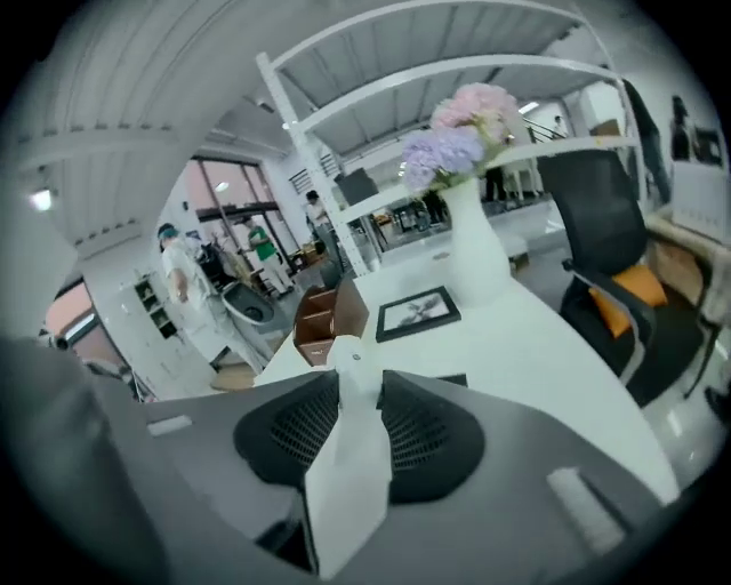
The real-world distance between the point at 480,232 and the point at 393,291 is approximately 0.279 m.
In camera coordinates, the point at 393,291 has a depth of 0.470 m.
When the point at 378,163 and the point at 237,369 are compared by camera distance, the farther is the point at 378,163.
